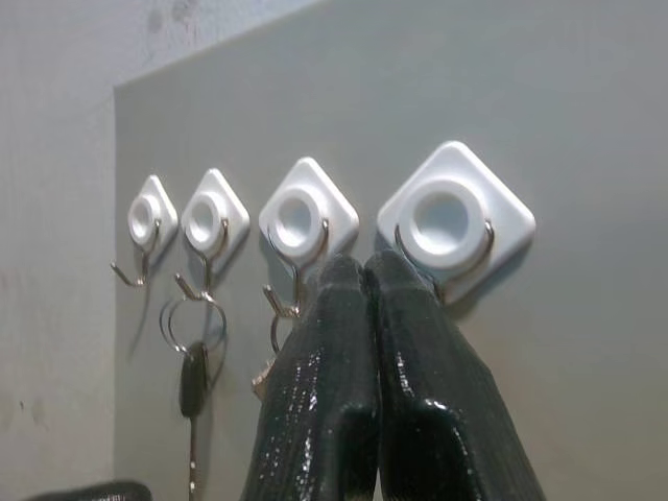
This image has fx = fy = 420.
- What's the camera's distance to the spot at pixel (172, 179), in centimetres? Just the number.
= 23.4
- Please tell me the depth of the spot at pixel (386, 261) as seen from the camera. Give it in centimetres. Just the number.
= 9.3
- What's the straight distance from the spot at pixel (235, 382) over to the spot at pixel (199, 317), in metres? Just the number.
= 0.039
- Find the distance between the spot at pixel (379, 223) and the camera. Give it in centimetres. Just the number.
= 15.0
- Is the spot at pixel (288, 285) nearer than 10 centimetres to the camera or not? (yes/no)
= no
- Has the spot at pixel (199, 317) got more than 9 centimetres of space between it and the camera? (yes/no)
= yes
